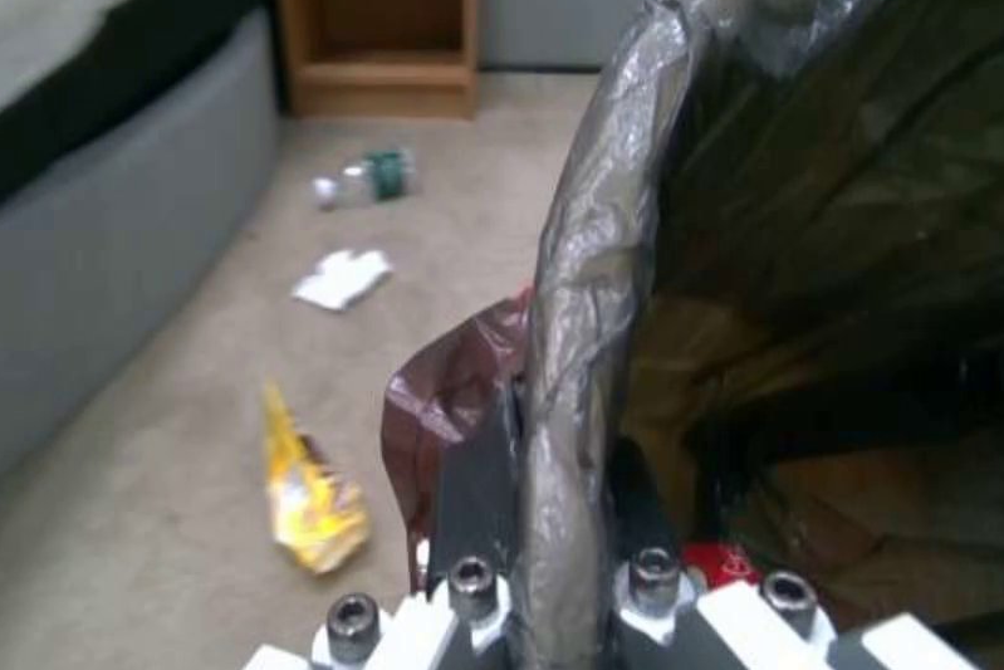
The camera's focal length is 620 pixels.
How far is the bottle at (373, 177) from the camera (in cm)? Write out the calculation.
Actual size ≈ 17.2 cm
Opposite edges: (315, 192), (414, 167)
Size in the image = √((414 - 315)² + (192 - 167)²) = 102 px
Distance = focal length · actual size / size in the image = 620 · 17.2 / 102 = 104.5 cm
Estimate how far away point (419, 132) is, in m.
1.264
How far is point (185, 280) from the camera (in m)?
0.832
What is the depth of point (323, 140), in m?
1.210
